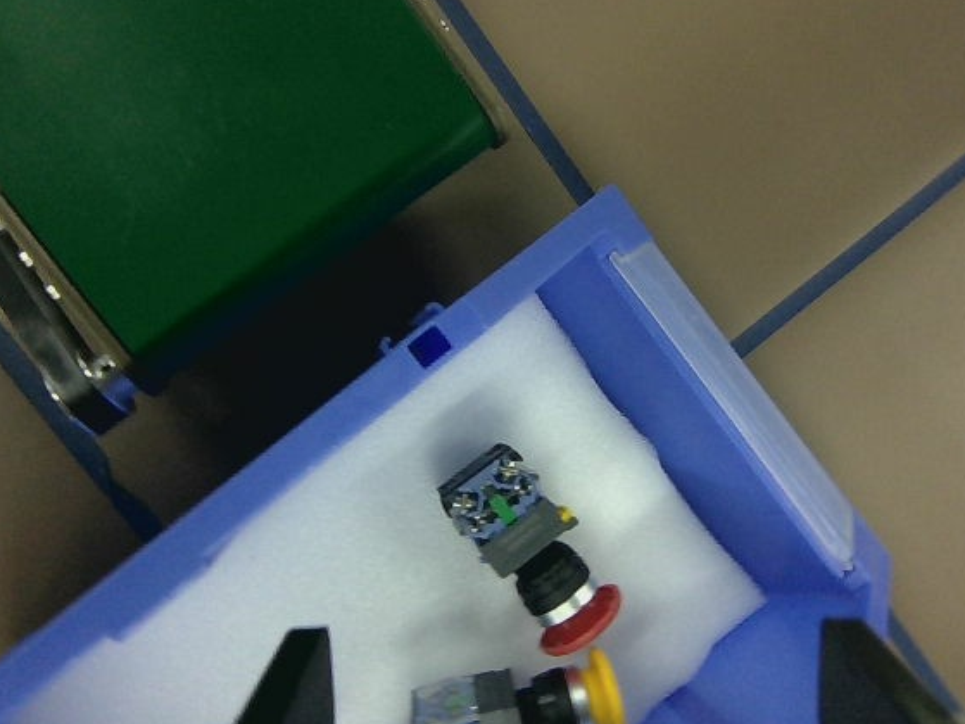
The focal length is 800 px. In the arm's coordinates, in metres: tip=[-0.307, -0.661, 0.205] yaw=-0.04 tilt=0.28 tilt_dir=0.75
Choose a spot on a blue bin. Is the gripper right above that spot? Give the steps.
Blue bin: pixel (758, 489)
Spot straight below the gripper: (468, 539)
Error right in the image ≈ 0.114 m
Error up in the image ≈ 0.016 m
Image right, in the arm's axes = (cos(yaw), sin(yaw)) = (cos(-0.04), sin(-0.04)) = (0.999, -0.040)
Image up, in the arm's axes = (-sin(yaw), cos(yaw)) = (0.040, 0.999)
Move = error right × image right + error up × image up = 0.114 × (0.999, -0.040) + 0.016 × (0.040, 0.999) = (0.115, 0.011) m
Goal = tip + move = (-0.307, -0.661) + (0.115, 0.011) = (-0.192, -0.650) m
Length of the move = √(0.115² + 0.011²) = 0.116 m
Lined up (within 0.02 m)? 0.116 ≥ 0.02, so no
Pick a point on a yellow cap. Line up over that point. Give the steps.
Yellow cap: pixel (605, 700)
Spot straight below the gripper: (468, 539)
Error right in the image ≈ 0.047 m
Error up in the image ≈ -0.058 m
Image right, in the arm's axes = (cos(yaw), sin(yaw)) = (cos(-0.04), sin(-0.04)) = (0.999, -0.040)
Image up, in the arm's axes = (-sin(yaw), cos(yaw)) = (0.040, 0.999)
Move = error right × image right + error up × image up = 0.047 × (0.999, -0.040) + (-0.058) × (0.040, 0.999) = (0.045, -0.060) m
Goal = tip + move = (-0.307, -0.661) + (0.045, -0.060) = (-0.262, -0.721) m
Length of the move = √(0.045² + (-0.060)²) = 0.075 m
Lined up to begin with (within 0.02 m)? 0.075 ≥ 0.02, so no
